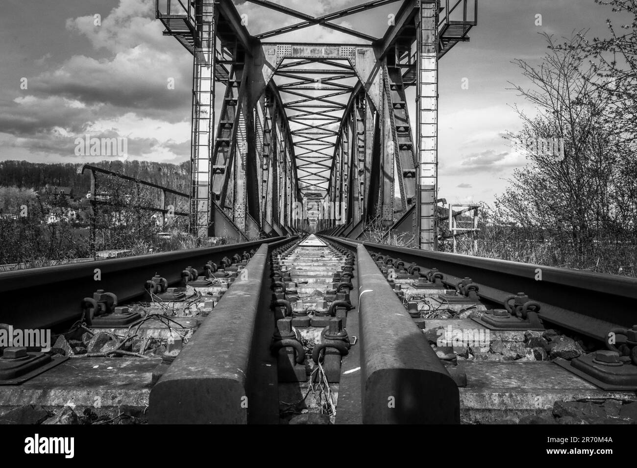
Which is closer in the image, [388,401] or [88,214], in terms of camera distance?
[388,401]

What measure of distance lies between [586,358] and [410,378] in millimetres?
1093

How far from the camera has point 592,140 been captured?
577 cm

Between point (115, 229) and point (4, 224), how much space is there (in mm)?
1687

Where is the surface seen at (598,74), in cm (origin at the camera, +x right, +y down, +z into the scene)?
(353, -201, 558)

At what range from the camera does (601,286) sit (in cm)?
218

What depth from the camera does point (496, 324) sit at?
2.38 metres

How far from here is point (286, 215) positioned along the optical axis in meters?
36.3

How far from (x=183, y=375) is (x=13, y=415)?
72cm

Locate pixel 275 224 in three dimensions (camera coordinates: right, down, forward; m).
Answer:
(-2.44, -0.55, 24.84)

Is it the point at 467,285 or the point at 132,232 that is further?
the point at 132,232

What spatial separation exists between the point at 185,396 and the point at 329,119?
30975 mm

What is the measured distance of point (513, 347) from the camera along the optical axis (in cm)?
208

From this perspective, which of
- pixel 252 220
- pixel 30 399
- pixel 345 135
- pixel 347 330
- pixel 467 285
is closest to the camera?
pixel 30 399

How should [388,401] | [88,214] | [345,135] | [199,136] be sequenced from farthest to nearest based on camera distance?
[345,135], [199,136], [88,214], [388,401]

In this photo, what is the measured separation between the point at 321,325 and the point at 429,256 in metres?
3.33

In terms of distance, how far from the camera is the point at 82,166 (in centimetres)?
721

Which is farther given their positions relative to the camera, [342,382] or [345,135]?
[345,135]

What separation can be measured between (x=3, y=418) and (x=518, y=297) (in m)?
2.50

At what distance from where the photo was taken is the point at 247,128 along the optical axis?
50.9 feet

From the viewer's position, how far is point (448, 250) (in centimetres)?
1106

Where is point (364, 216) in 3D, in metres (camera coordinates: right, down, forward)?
(1.82, -0.69, 17.38)

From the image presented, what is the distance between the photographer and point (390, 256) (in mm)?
7582
